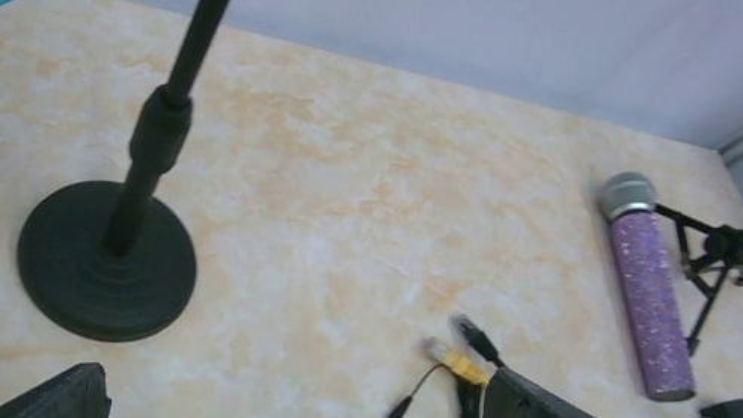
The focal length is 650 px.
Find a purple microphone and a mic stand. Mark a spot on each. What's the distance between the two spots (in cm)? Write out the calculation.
Purple microphone: at (630, 198), depth ~ 64.2 cm
Mic stand: at (727, 240), depth ~ 62.6 cm
Offset in the image plane ~ 9.6 cm
Depth offset = 64.2 - 62.6 = 1.6 cm
Distance = sqrt(offset in the image plane**2 + depth offset**2) = sqrt(9.6**2 + 1.6**2) = 9.7 cm
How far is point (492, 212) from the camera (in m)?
0.599
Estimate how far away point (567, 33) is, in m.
0.655
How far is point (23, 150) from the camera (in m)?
0.424
